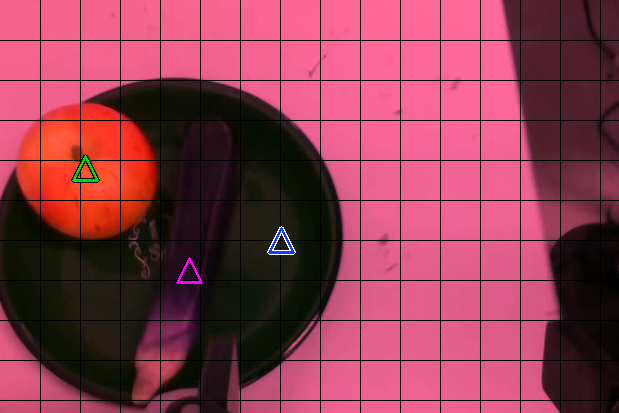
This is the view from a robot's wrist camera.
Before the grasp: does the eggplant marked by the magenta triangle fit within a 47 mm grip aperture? yes
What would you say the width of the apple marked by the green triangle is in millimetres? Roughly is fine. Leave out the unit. 81
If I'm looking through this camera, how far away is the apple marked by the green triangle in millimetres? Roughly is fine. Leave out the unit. 412
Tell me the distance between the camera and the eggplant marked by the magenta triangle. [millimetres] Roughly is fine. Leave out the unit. 425
